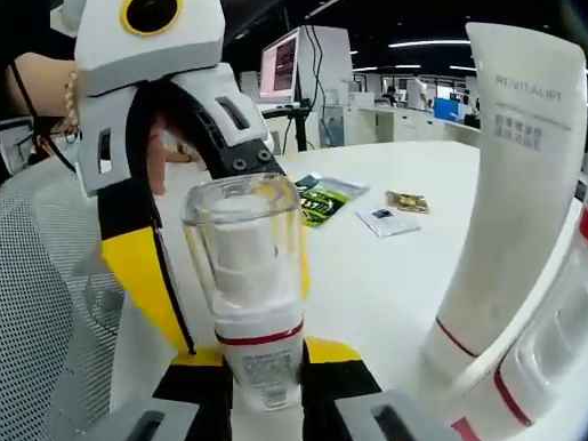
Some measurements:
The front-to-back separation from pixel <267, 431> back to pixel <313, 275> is 12 centimeters.
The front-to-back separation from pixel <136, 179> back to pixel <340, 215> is 23 centimeters.
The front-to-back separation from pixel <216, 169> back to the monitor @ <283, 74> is 57 centimeters.
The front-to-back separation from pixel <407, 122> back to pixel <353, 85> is 96 centimeters.
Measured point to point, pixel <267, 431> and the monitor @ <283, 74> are 81 centimeters apart.
